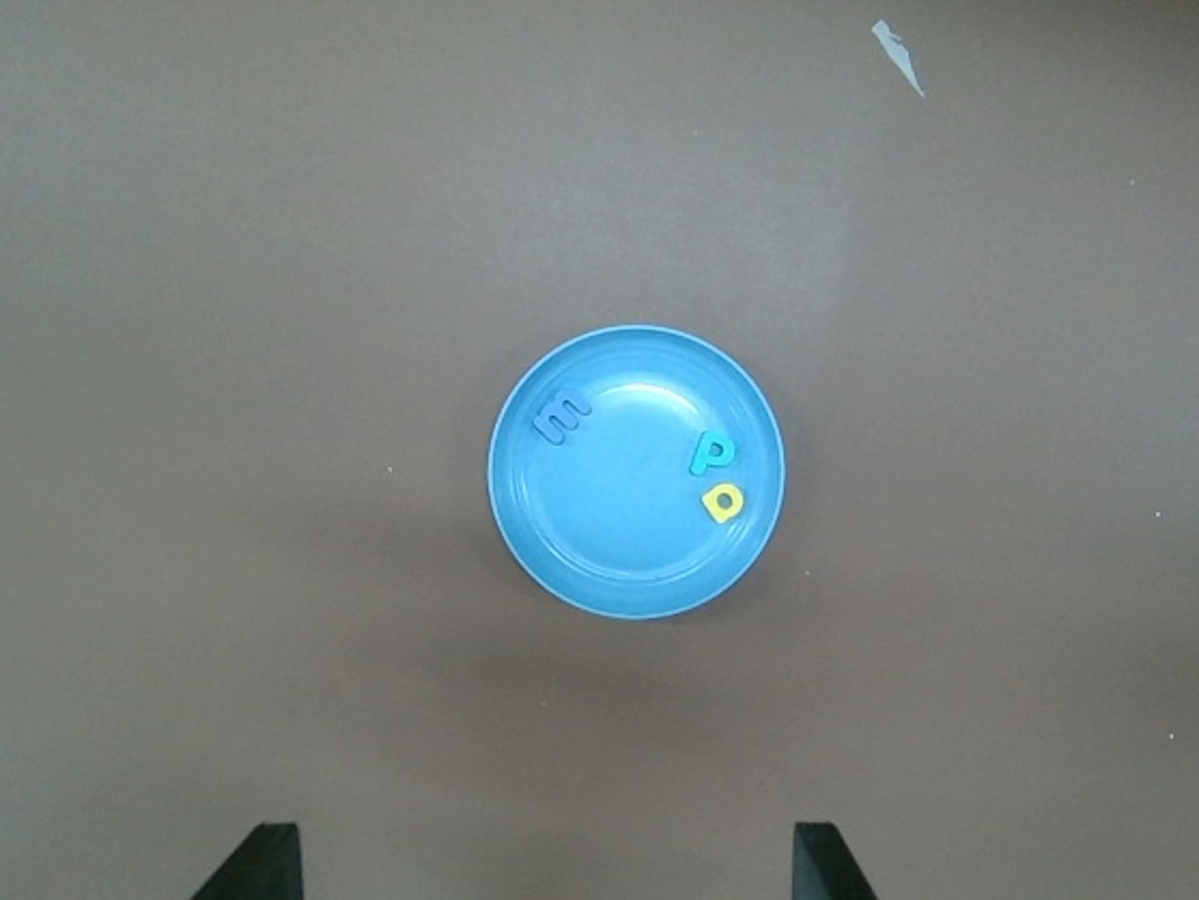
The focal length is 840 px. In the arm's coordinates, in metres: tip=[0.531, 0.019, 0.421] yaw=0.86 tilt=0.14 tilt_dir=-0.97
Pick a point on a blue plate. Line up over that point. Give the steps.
Blue plate: at (636, 474)
Spot straight below the gripper: (608, 482)
Offset right in the picture ≈ 0.020 m
Offset up in the picture ≈ 0.005 m
Picture right, in the arm's axes = (cos(yaw), sin(yaw)) = (cos(0.86), sin(0.86)) = (0.652, 0.758)
Picture up, in the arm's axes = (-sin(yaw), cos(yaw)) = (-0.758, 0.652)
Move = offset right · picture right + offset up · picture up = 0.020 · (0.652, 0.758) + 0.005 · (-0.758, 0.652) = (0.009, 0.018) m
Target = tip + move = (0.531, 0.019) + (0.009, 0.018) = (0.540, 0.037) m
Distance to move = √(0.009² + 0.018²) = 0.02012 m
Lined up before moving (within 0.02 m)? 0.02012 ≥ 0.02, so no
